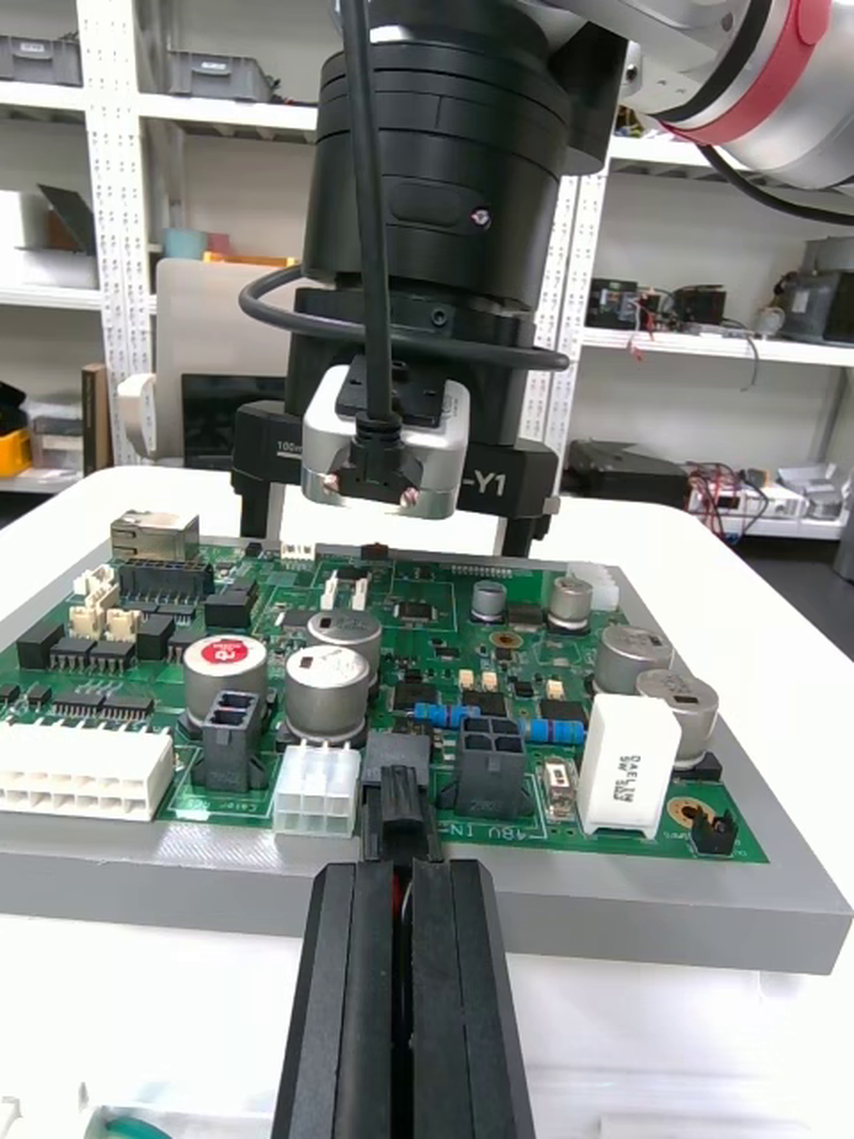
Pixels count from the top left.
**Question:** Length of the white relay? In meters, please.
**Answer:** 0.025 meters

**Question:** What's the white relay's width? In meters, please.
**Answer:** 0.016 meters

**Question:** Tell me the distance between the camera and the white relay. In meters, please.
**Answer:** 0.124 meters

